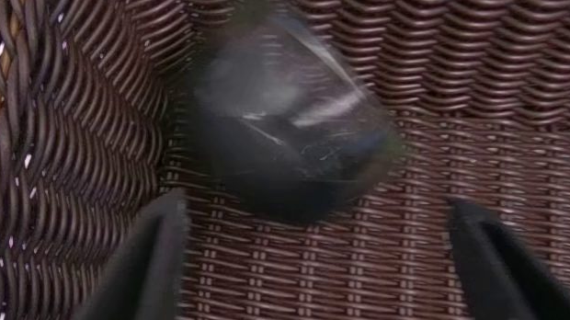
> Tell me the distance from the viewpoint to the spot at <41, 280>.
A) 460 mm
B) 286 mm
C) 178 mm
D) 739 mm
C
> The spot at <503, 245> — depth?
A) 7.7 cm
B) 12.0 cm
B
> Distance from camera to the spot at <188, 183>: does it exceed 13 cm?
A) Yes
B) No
A
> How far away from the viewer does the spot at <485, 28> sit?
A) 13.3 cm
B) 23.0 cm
B
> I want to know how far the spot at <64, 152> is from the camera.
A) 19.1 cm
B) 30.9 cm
A
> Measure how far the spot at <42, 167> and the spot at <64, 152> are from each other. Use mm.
13 mm
